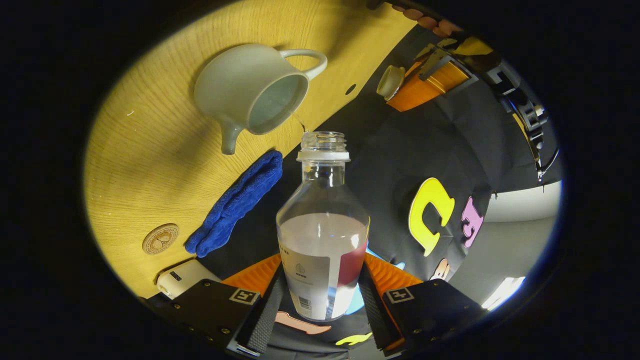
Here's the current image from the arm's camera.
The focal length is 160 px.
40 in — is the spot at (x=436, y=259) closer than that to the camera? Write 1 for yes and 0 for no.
1

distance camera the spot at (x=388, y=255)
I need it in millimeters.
481

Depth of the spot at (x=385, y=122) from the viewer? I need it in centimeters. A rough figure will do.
52

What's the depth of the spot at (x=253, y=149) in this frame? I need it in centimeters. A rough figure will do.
28

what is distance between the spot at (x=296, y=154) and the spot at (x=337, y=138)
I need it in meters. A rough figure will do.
0.42

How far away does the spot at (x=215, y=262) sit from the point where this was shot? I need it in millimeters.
379

